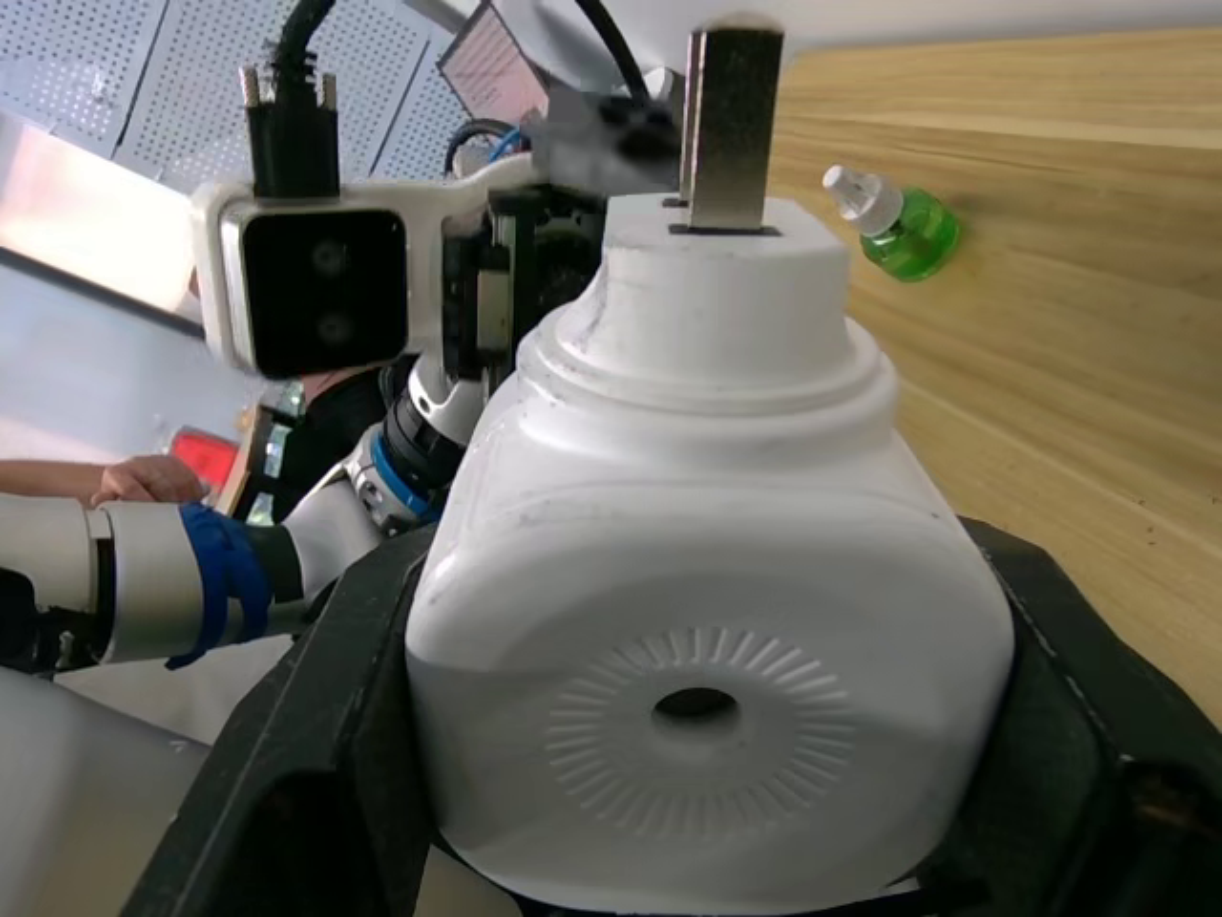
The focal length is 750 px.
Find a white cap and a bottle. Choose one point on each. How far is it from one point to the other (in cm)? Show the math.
White cap: at (867, 199), depth ~ 37.5 cm
Bottle: at (909, 234), depth ~ 38.6 cm
Difference in the image plane ~ 2.9 cm
Depth difference = 38.6 - 37.5 = 1.1 cm
Total distance = sqrt(difference in the image plane**2 + depth difference**2) = sqrt(2.9**2 + 1.1**2) = 3.1 cm
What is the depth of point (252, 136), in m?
0.174
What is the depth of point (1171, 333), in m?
0.291
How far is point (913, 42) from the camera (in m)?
0.484
